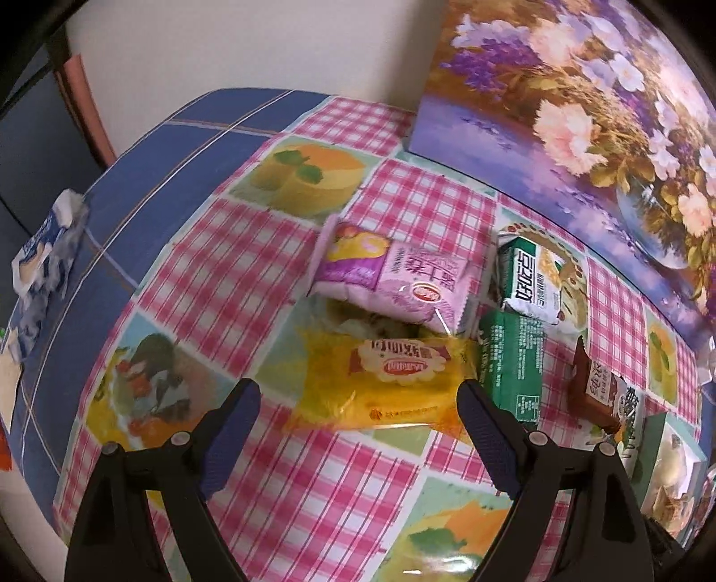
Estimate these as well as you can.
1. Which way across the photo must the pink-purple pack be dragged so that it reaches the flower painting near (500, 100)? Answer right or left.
right
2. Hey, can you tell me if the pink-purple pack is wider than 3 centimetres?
yes
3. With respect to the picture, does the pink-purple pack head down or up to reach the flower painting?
up
